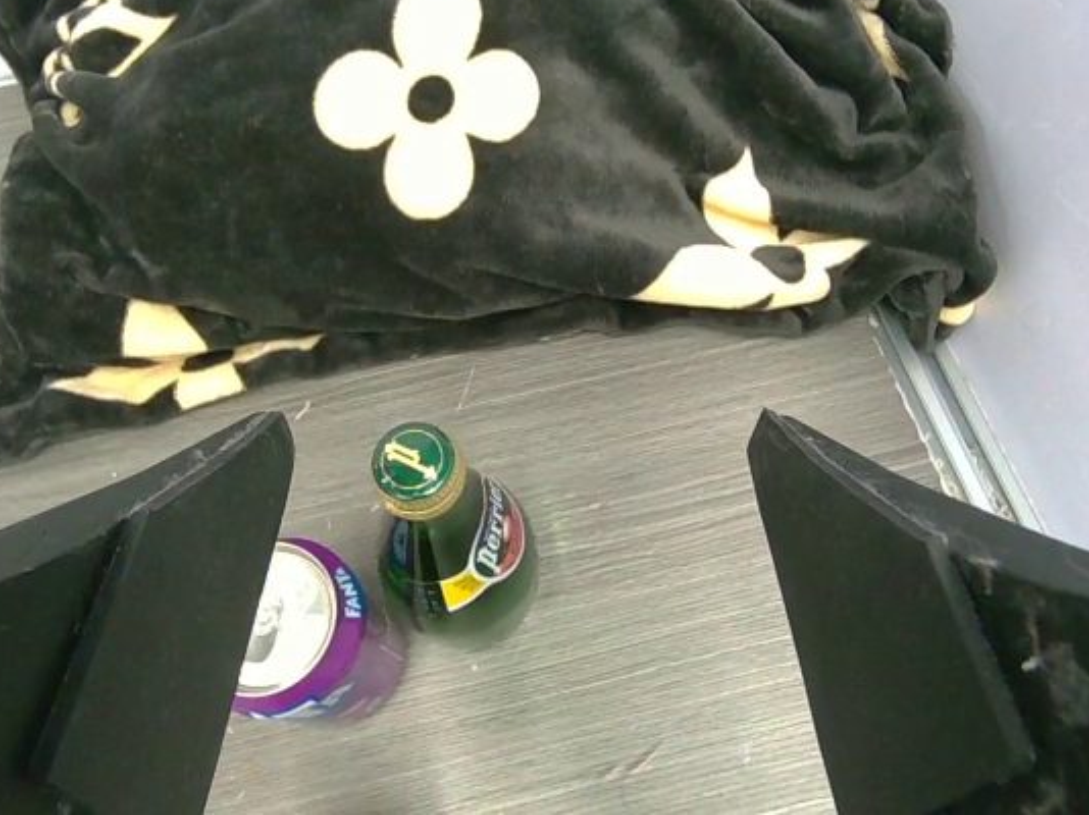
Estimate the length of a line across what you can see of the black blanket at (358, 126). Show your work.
Actual span ≈ 53.2 cm
Edge pixels: (5, 172), (949, 50)
Span in the image = √((949 - 5)² + (172 - 50)²) = 952 px
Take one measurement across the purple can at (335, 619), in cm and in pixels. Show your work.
Actual span ≈ 5.4 cm
Edge pixels: (309, 715), (350, 568)
Span in the image = √((350 - 309)² + (715 - 568)²) = 153 px
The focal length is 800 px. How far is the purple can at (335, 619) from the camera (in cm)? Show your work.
Distance = focal length × actual span / span in the image = 800 × 5.4 / 153 = 28.2 cm
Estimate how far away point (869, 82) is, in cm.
43.2
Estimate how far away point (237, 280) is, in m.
0.392
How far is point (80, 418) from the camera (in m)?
0.430
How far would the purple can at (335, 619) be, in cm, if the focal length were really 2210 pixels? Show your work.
Distance = focal length × actual span / span in the image = 2210 × 5.4 / 153 = 78.0 cm
